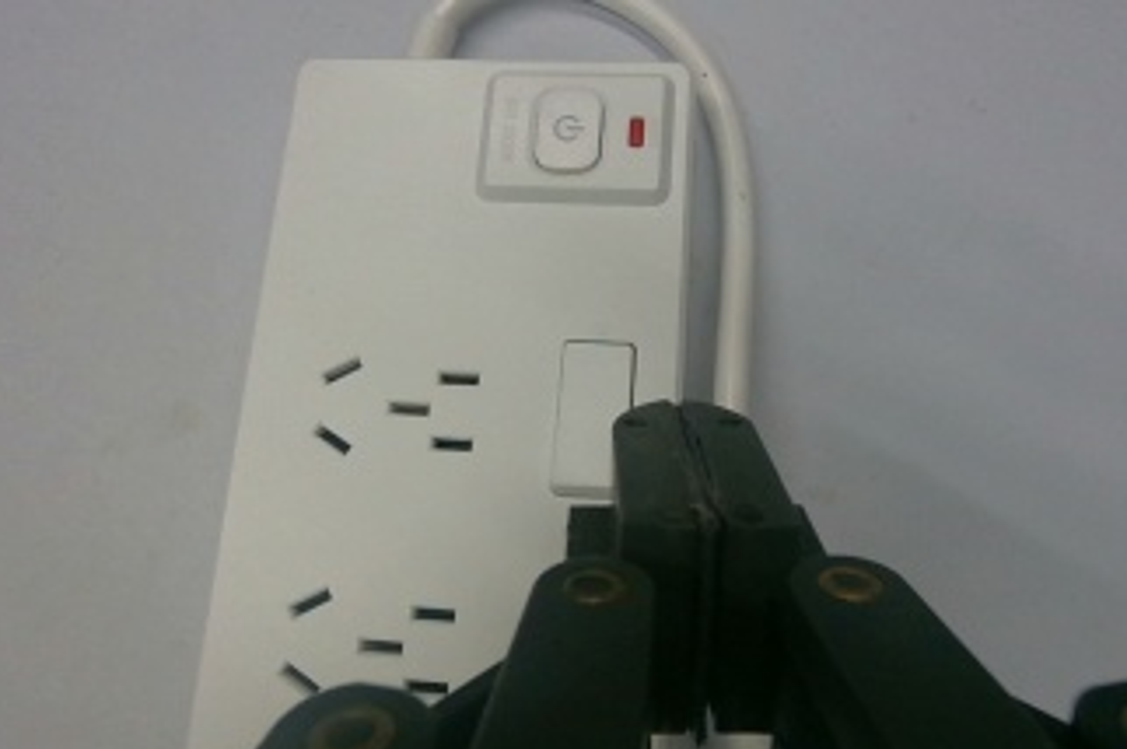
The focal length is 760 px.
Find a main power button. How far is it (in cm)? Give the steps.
Pixel: (565, 134)
Opposite edges: (538, 128), (601, 133)
Apparent size = √((601 - 538)² + (133 - 128)²) = 63 px
Physical size ≈ 1.3 cm
Distance from the camera = focal length · physical size / apparent size = 760 · 1.3 / 63 = 15.7 cm
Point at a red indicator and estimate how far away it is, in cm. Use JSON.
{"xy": [635, 127], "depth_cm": 15.1}
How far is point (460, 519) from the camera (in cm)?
14.0
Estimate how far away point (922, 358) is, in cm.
16.5
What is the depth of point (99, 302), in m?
0.181
